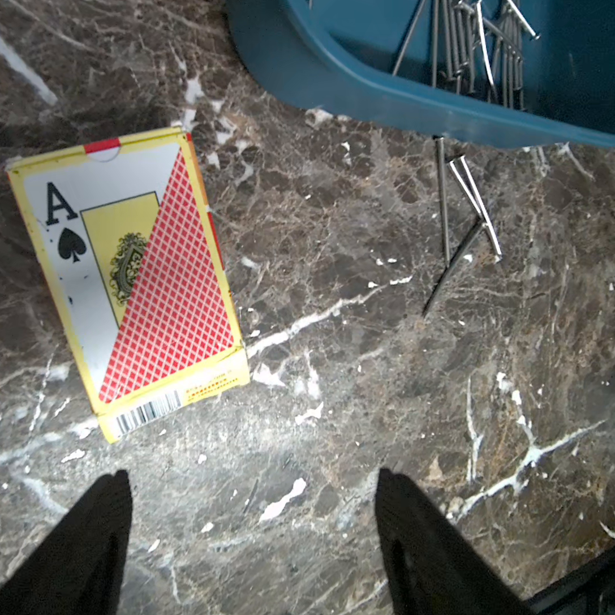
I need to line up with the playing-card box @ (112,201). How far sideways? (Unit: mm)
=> 54 millimeters to the left.
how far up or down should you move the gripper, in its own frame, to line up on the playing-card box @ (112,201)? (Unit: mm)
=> 47 millimeters up.
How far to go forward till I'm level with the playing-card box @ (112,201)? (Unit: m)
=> 0.077 meters.
